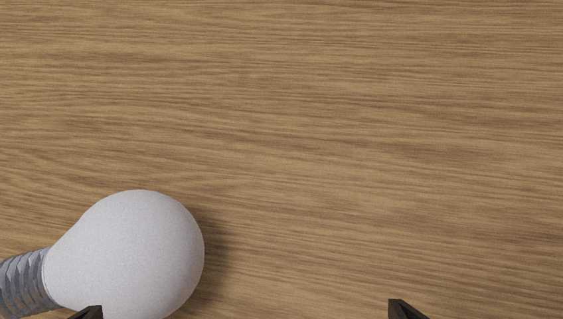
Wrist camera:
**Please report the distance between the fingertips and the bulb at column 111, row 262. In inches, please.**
2.3 in

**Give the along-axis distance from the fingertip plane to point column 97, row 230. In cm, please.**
4.1 cm

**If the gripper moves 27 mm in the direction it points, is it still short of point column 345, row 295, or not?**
Yes

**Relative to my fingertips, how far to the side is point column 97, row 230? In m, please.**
Left 0.054 m

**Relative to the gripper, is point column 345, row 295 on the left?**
No

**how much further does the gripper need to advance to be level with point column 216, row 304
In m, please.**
0.066 m

